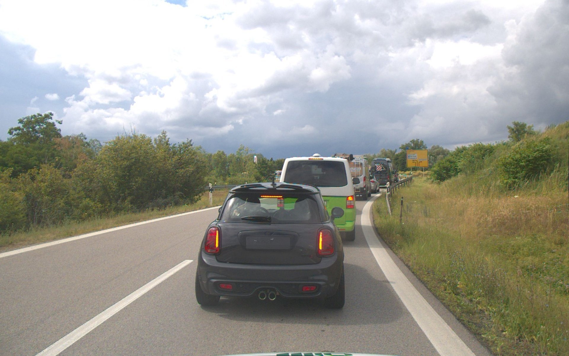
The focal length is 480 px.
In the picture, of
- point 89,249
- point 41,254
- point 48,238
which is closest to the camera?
point 41,254

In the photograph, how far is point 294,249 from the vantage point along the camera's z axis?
209 inches

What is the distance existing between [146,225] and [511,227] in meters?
10.6

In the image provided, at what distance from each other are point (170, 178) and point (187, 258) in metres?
21.3

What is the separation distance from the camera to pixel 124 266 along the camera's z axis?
814 cm

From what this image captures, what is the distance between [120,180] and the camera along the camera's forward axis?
27.5 meters

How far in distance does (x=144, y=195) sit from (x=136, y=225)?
1586cm

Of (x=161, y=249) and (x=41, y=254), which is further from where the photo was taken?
(x=161, y=249)

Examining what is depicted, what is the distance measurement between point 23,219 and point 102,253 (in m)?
10.1

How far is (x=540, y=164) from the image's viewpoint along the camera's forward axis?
78.0 feet

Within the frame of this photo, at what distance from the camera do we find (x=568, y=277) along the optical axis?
26.8ft

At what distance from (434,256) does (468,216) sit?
5.77 metres

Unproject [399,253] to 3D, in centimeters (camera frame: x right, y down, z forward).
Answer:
(227, 154, 992)

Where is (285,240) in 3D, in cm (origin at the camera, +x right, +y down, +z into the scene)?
(-4, 68, 522)

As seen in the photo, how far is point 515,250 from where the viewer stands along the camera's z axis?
10681 mm

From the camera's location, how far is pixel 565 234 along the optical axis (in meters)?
10.5

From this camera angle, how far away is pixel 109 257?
9.02 meters

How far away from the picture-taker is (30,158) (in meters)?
63.0

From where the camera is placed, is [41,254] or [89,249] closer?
[41,254]

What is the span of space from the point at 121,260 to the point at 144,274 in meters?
1.48

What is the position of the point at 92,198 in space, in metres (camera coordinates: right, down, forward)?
(-10.23, 1.17, 24.85)

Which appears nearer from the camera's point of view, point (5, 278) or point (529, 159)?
point (5, 278)

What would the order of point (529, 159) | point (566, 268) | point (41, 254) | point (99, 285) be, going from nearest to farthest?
1. point (99, 285)
2. point (566, 268)
3. point (41, 254)
4. point (529, 159)
